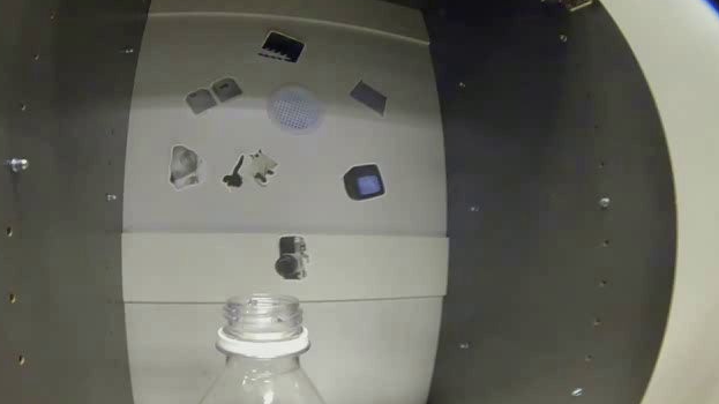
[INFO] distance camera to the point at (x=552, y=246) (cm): 28.7
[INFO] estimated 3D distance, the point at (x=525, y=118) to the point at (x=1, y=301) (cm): 40.6
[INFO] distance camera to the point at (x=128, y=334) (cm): 27.8
